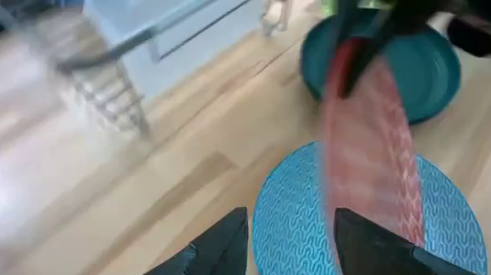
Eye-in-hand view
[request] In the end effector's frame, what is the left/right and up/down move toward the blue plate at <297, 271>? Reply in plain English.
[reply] Go 19 mm right and 127 mm down.
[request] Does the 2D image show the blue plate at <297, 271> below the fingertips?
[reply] Yes.
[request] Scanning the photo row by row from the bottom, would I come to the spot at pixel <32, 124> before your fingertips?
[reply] No.
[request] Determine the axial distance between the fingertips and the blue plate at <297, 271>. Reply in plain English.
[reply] Estimated 126 mm.
